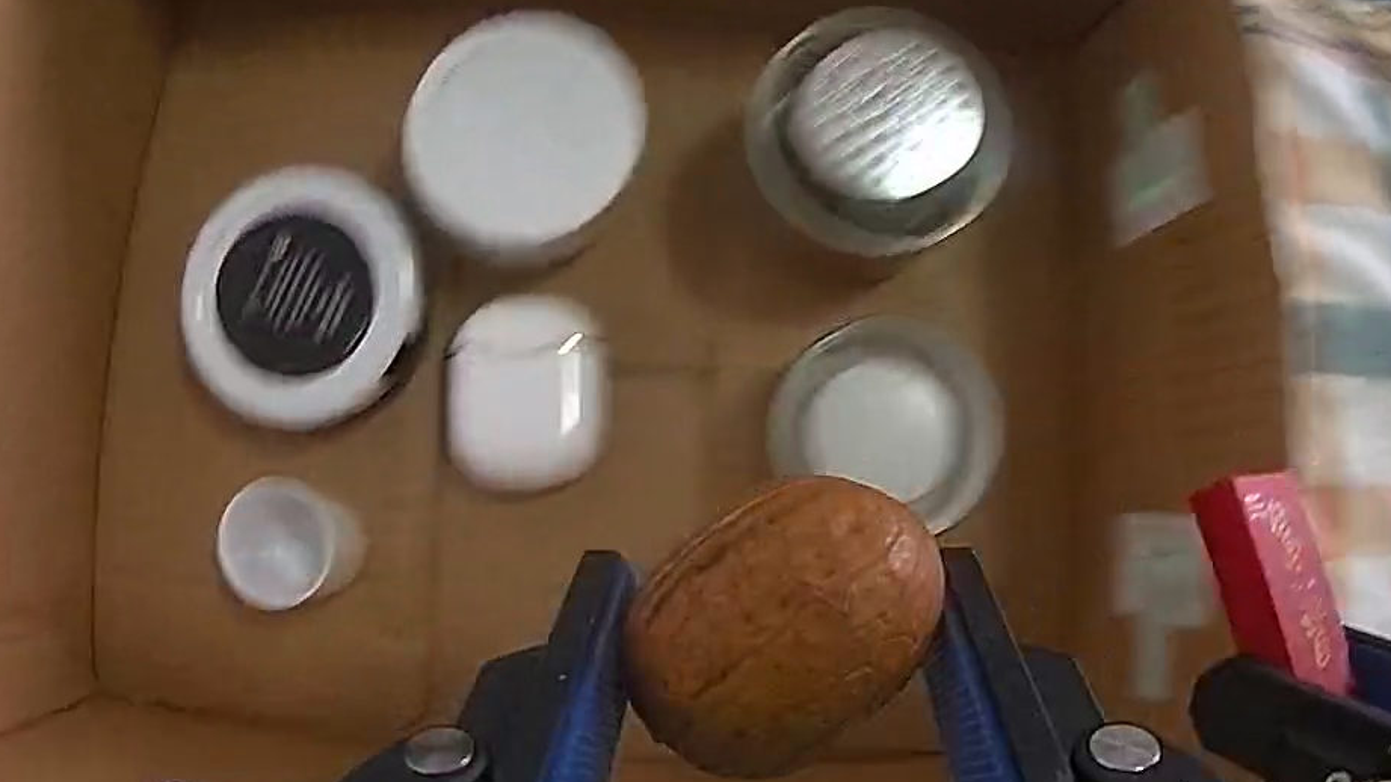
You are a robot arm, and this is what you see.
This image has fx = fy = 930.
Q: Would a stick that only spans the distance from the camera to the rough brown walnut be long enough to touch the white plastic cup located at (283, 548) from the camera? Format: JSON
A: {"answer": "no"}
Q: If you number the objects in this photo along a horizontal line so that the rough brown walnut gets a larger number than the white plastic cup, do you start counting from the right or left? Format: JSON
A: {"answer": "left"}
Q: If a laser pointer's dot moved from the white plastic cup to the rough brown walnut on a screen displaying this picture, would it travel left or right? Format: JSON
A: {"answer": "right"}
